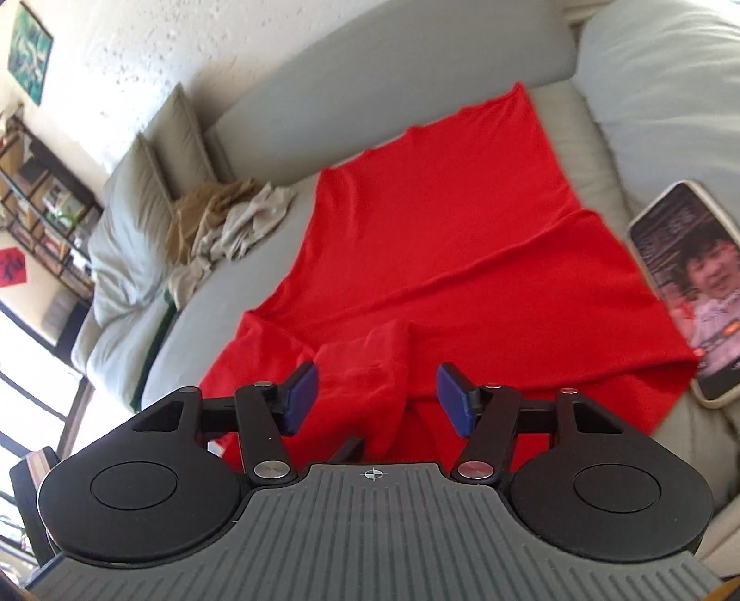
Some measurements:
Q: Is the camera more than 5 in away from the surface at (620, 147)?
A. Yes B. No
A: A
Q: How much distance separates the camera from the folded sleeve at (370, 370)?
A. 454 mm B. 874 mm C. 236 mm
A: C
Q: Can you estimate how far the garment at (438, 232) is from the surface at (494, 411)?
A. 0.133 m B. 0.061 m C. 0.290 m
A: C
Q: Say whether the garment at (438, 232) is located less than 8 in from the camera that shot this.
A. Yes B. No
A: B
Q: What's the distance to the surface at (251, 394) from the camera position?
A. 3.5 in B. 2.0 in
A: A
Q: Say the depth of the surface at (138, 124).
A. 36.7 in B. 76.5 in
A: A
